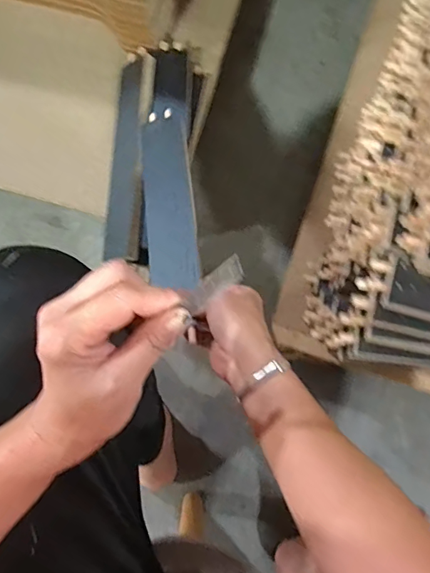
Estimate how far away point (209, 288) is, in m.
0.265
